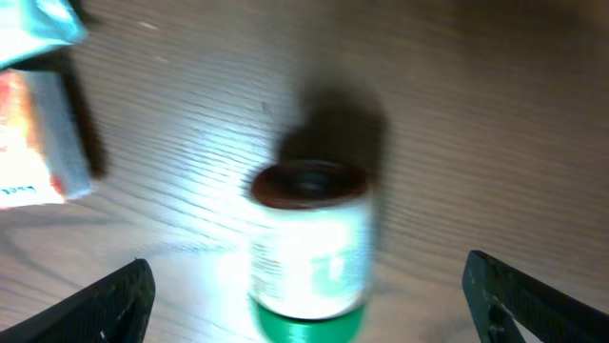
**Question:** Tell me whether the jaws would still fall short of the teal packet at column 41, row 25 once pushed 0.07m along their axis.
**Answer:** Yes.

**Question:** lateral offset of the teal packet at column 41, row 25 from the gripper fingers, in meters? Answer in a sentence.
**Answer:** The side offset from the fingertips to the teal packet at column 41, row 25 works out to 0.130m to the left.

